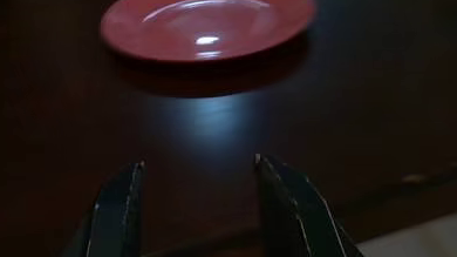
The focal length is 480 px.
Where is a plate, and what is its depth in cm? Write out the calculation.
Pixel: (210, 15)
Edge pixels: (101, 22), (314, 11)
Span in pixels = sqrt((314 - 101)^2 + (22 - 11)^2) = 213 px
True span: about 19.7 cm
Depth = focal length * true span / span in pixels = 480 * 19.7 / 213 = 44.4 cm
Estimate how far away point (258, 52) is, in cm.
37.8
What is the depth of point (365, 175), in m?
0.265
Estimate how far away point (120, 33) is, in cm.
44.5
